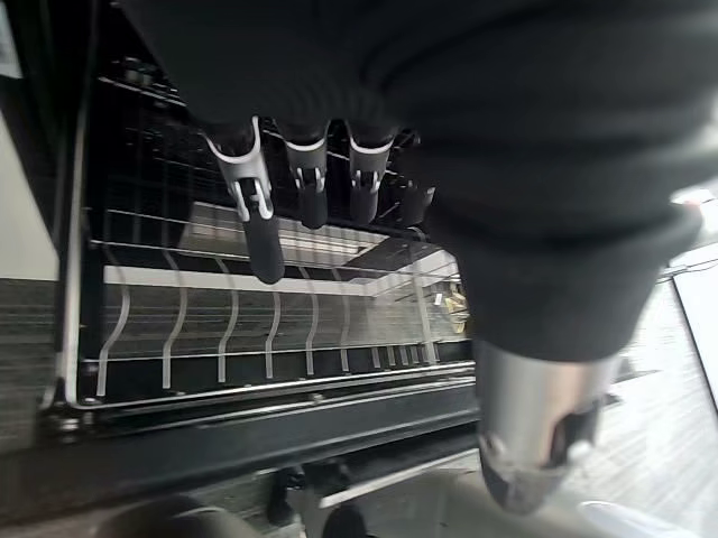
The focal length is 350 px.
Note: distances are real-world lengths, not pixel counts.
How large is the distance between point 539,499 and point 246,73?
0.400 ft

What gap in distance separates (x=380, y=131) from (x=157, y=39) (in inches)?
2.87

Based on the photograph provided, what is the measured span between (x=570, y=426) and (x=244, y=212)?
0.410 ft

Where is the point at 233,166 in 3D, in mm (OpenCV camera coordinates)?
(-45, -41, 118)

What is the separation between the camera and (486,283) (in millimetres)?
70

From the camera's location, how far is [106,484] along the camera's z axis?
0.545 feet

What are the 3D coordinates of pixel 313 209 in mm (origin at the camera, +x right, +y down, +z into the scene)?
(-25, -37, 164)

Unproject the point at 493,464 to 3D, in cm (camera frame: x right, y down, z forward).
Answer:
(3.4, 4.7, 9.3)

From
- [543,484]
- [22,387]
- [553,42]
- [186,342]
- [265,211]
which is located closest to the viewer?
[553,42]

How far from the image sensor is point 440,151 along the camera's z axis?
63 millimetres

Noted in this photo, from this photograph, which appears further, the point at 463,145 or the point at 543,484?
the point at 543,484

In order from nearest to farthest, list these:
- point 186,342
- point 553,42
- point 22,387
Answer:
point 553,42
point 186,342
point 22,387

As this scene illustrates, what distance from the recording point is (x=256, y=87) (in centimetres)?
7.2

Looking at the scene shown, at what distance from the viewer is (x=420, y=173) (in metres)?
0.070

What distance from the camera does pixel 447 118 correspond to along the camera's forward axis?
2.24 inches

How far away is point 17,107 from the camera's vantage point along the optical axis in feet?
0.857

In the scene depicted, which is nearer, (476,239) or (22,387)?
(476,239)

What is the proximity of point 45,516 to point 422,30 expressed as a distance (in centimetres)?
22.9

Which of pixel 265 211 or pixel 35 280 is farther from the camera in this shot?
pixel 35 280

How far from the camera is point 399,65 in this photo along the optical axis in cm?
5.5

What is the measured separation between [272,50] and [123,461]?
0.197 meters

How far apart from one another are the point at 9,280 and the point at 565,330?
0.789 meters

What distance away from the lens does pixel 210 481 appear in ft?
0.625
